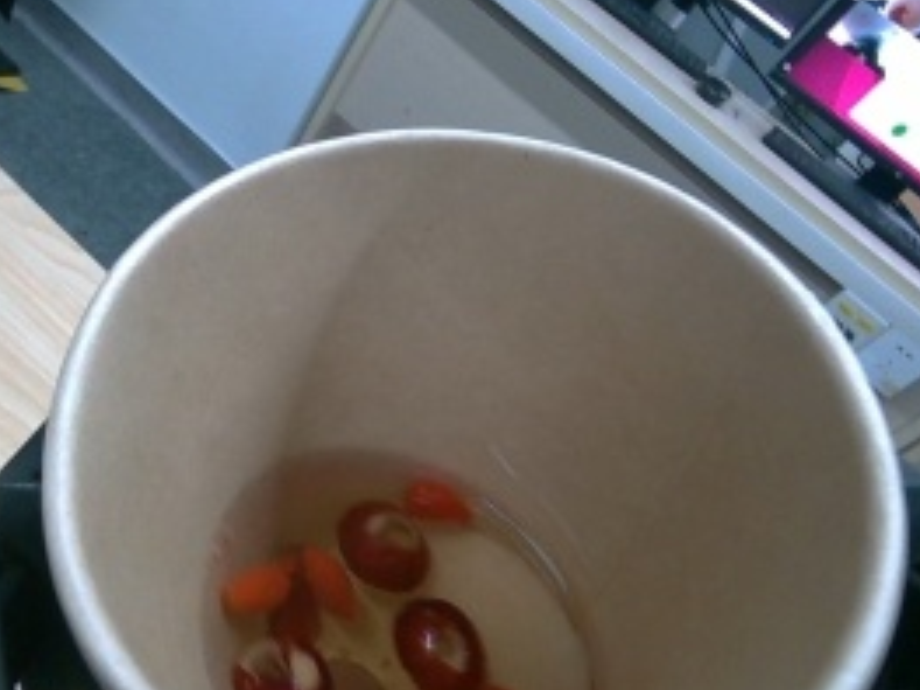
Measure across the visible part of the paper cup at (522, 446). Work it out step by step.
True size ≈ 7.6 cm
Opposite edges: (47, 446), (890, 446)
Apparent size = 890 - 47 = 843 px
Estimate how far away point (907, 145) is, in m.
1.40
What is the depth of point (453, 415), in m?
0.13
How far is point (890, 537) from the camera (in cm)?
6.3
